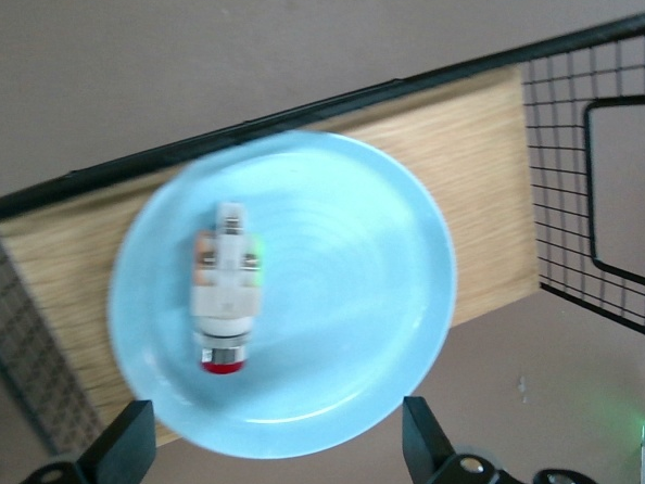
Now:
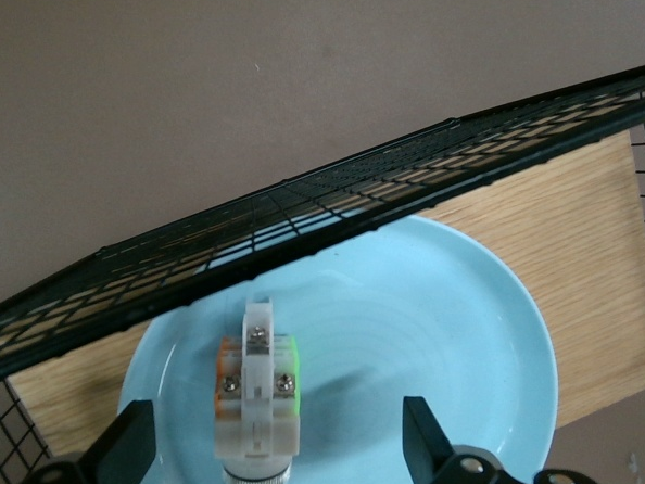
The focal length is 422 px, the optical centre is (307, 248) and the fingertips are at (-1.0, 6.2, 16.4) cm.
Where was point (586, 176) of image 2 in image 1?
[489, 126]
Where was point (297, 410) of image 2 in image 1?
[260, 283]
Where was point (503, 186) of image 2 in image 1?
[426, 127]
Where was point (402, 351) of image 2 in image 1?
[341, 253]
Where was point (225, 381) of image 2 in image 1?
[202, 256]
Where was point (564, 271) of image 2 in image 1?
[468, 200]
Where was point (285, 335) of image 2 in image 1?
[250, 233]
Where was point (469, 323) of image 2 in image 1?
[394, 235]
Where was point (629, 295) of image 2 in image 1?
[515, 224]
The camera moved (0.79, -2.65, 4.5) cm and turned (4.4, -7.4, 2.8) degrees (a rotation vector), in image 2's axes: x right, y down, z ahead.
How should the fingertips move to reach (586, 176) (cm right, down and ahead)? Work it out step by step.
Same point in image 1: (489, 126)
Lens distortion: small
Without the rotation = (489, 126) rotated by (-4.4, 7.4, -2.8) degrees = (547, 143)
Parallax in x = 547 - 586 = -39 px
Pixels from centre = 547 - 307 = 240 px
Depth = (focal length * move right - pixels from centre * move ahead) / parallax = (422 * 0.79 - 240 * 4.5) / (-39) = (333.38 - 1080) / (-39) = -746.62 / (-39) = 19.1 cm
Right of the camera ~ 12.8 cm
Down from the camera ~ -3.3 cm
Offset = (right, down, depth) - fingertips = (12.8, -3.3, 19.1) - (-1.0, 6.2, 16.4) = (13.8, -9.5, 2.7) cm
Between the fingers? no
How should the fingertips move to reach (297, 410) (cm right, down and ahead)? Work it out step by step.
Same point in image 1: (260, 283)
Lens distortion: small
Without the rotation = (260, 283) rotated by (-4.4, 7.4, -2.8) degrees = (317, 317)
Parallax in y = 317 - 410 = -93 px
Pixels from centre = 317 - 248 = 69 px
Depth = (focal length * move down - pixels from centre * move ahead) / parallax = (422 * (-2.65) - 69 * 4.5) / (-93) = (-1118.3 - 310.5) / (-93) = -1428.8 / (-93) = 15.4 cm
Right of the camera = (x - centre x) * depth / focal length = (297 - 307) * 15.4 / 422 = -0.4 cm
Down from the camera = (y - centre y) * depth / focal length = (410 - 248) * 15.4 / 422 = 5.9 cm
Offset = (right, down, depth) - fingertips = (-0.4, 5.9, 15.4) - (-1.0, 6.2, 16.4) = (0.6, -0.3, -1.0) cm
Between the fingers? yes
